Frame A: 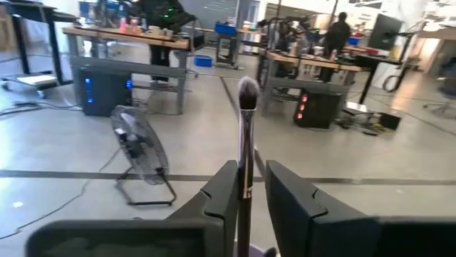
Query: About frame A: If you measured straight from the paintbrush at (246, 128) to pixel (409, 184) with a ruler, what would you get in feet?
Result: About 8.8 ft
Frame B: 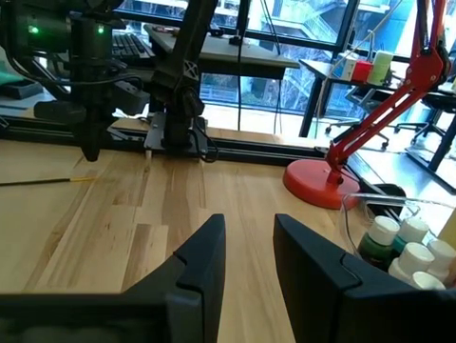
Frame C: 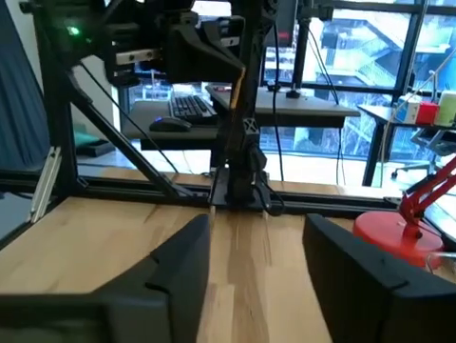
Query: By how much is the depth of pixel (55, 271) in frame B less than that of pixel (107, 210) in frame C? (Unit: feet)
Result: 0.9 ft
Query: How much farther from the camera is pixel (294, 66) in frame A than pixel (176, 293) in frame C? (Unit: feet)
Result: 9.9 ft
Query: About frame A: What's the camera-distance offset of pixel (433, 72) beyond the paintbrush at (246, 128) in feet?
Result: About 16.0 ft
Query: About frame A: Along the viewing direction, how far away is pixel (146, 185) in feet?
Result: About 5.3 ft
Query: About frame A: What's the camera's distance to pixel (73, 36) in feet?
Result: About 7.9 ft
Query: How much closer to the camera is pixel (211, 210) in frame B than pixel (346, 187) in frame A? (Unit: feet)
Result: 4.8 ft
